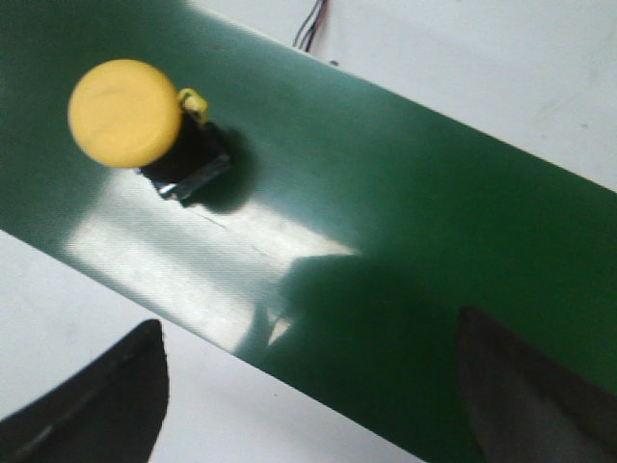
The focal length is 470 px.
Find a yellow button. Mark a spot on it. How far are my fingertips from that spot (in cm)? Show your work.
Where the fingertips would meet: at (314, 349), depth ≈ 11.7 cm
Yellow button: at (125, 115), depth ≈ 15.7 cm
Forward = object depth − fingertip depth = 15.7 − 11.7 = 4.0 cm
Right of the fingertips ≈ -6.2 cm
Down from the fingertips ≈ -6.7 cm
Total distance = √(forward² + right² + down²) = √(4.0² + (-6.2)² + (-6.7)²) = 10.0 cm
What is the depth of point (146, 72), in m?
0.159
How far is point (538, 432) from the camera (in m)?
0.078
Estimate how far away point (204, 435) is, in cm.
27.4
